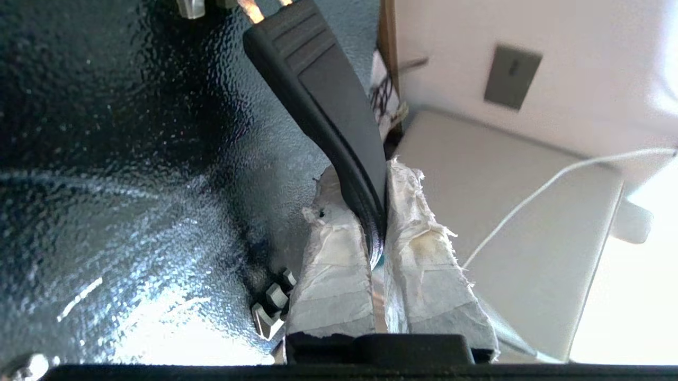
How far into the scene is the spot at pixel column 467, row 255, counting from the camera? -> The camera is 78.9 centimetres from the spot at pixel column 467, row 255.
